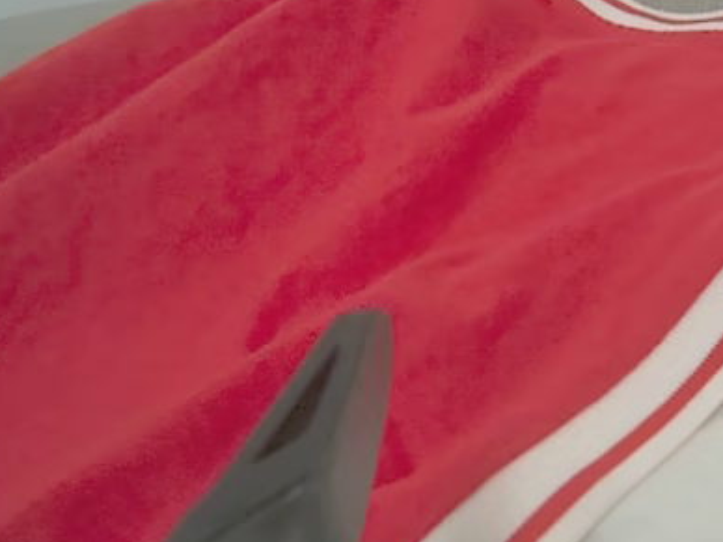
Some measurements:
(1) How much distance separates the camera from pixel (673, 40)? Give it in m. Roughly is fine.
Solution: 0.24 m
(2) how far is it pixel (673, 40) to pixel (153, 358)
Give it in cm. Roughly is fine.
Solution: 15 cm
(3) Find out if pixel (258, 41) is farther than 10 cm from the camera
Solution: Yes
